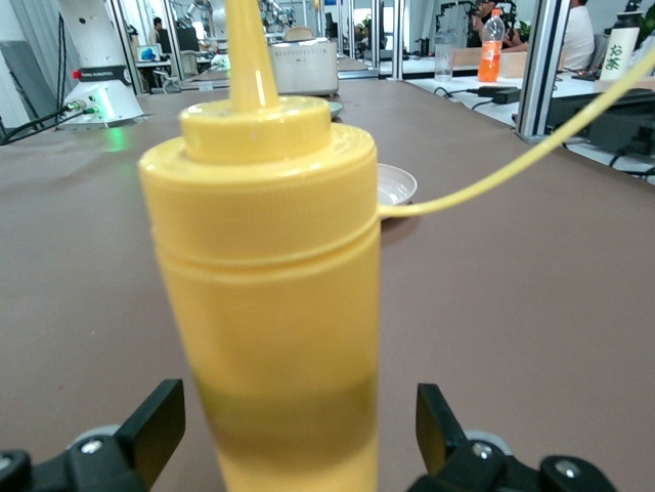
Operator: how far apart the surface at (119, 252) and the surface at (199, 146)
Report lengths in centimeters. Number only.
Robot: 38.1
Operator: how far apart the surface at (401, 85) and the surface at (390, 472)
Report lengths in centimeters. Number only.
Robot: 156.0
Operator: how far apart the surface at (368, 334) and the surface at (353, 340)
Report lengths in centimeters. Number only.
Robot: 0.8
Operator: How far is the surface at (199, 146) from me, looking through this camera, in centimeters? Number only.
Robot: 8.4
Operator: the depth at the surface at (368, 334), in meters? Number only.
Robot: 0.111
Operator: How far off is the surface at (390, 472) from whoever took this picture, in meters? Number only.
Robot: 0.188
